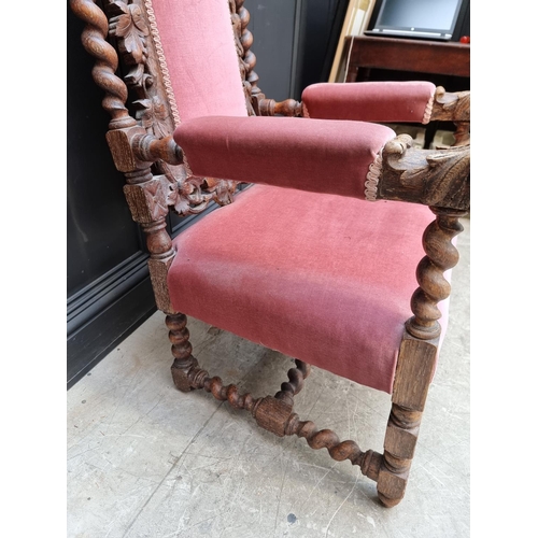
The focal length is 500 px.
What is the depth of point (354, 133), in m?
0.77
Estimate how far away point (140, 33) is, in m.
1.08
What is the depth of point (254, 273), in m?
1.03
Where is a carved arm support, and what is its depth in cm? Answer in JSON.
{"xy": [425, 174], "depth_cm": 76.9}
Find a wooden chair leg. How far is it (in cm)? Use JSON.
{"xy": [416, 356], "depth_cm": 89.8}
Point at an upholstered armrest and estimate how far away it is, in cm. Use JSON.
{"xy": [326, 159], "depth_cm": 79.3}
